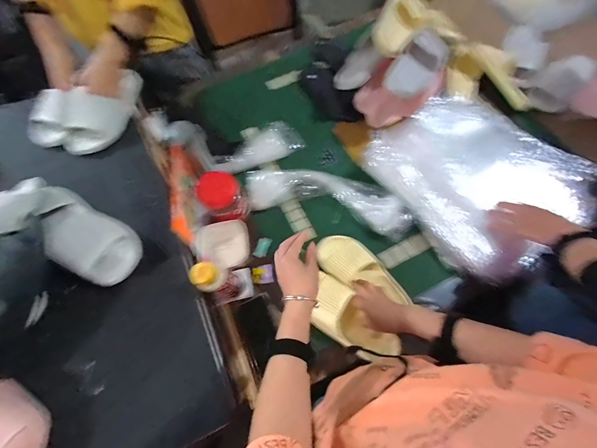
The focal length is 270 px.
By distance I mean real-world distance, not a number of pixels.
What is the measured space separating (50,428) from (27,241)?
316 millimetres

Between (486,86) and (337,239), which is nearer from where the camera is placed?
(337,239)

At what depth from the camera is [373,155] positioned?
0.670m

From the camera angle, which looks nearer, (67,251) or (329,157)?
(67,251)

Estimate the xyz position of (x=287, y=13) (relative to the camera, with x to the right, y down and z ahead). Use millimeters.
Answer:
(-49, -907, 1175)

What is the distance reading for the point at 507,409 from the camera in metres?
0.233

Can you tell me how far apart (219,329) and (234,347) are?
5.1cm

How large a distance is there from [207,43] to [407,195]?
1.137 m

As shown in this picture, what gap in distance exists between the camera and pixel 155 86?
89.0cm

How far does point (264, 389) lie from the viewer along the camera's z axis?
1.043 ft

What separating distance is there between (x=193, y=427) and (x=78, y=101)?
75.8 centimetres

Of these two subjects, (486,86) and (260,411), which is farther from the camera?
(486,86)

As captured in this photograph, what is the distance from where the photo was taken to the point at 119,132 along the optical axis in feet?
2.252

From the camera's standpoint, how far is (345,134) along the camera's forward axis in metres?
0.816

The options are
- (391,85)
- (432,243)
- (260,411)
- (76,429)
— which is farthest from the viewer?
(391,85)

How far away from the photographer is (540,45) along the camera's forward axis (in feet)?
2.725

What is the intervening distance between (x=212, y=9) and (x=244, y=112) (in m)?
0.596

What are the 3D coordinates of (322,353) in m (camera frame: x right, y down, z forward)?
(0.050, 0.274, 0.576)

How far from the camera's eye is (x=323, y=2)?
4.050ft

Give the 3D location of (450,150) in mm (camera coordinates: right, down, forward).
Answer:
(390, -189, 699)

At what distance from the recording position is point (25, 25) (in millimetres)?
636

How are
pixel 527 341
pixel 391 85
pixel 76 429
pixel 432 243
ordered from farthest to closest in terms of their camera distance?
pixel 391 85 > pixel 432 243 > pixel 76 429 > pixel 527 341

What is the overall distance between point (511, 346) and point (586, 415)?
16.5 cm
